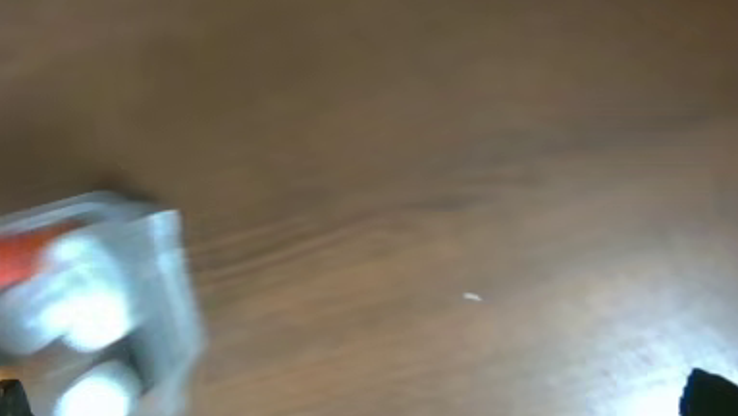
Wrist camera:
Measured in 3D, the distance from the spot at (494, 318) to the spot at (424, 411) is 7.8 cm.
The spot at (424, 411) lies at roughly 42.5 cm from the camera.
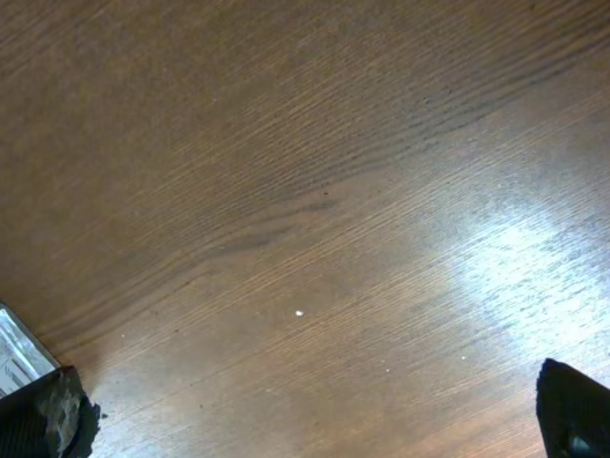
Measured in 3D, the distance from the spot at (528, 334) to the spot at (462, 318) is 5.5 cm.
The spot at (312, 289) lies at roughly 31.4 cm from the camera.
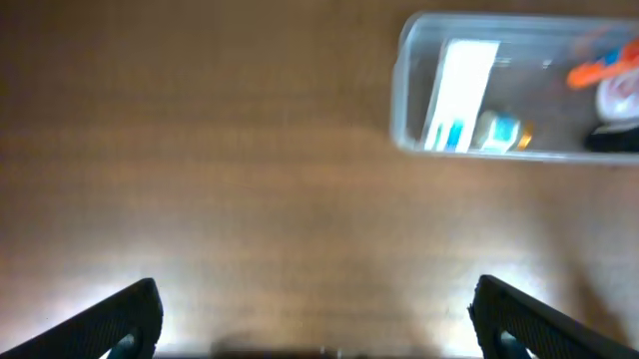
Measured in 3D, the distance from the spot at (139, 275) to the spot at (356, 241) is 29.2 cm.
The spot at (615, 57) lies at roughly 33.8 cm from the camera.
